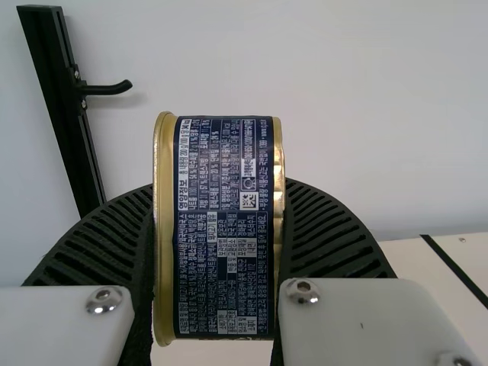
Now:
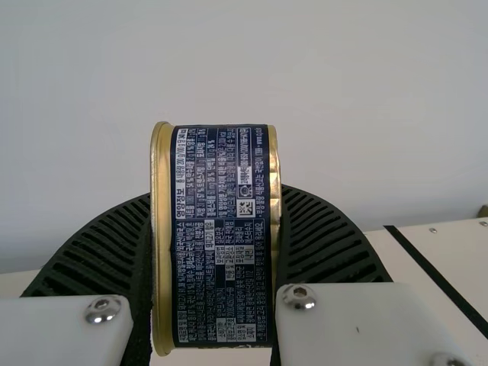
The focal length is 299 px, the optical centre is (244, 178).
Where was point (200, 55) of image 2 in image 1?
[286, 130]
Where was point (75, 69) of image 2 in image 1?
hidden
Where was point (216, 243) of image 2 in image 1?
moved
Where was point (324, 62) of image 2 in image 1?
[370, 129]
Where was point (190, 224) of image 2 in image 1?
moved
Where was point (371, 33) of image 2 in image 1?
[405, 109]
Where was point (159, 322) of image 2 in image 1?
on the gripper
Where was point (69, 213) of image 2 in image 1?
hidden
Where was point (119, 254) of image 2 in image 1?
on the gripper
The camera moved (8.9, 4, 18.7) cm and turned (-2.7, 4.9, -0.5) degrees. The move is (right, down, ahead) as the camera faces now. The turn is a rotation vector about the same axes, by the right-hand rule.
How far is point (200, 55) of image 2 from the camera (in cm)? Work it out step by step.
Match in image 1: (286, 130)
Lens distortion: small
With the camera's turn undone = (286, 130) rotated by (2.7, -4.9, 0.5) degrees = (261, 116)
Disparity in x = 261 - 200 = 61 px
Pixels from centre = 261 - 244 = 17 px
Depth = (focal length * move right - pixels from centre * move ahead) / disparity = (299 * 8.9 - 17 * 18.7) / 61 = (2661.1 - 317.9) / 61 = 2343.2 / 61 = 38.4 cm
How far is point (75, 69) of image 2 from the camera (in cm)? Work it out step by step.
Match in image 1: hidden, so can't triangulate
Depth ~ 35.6 cm
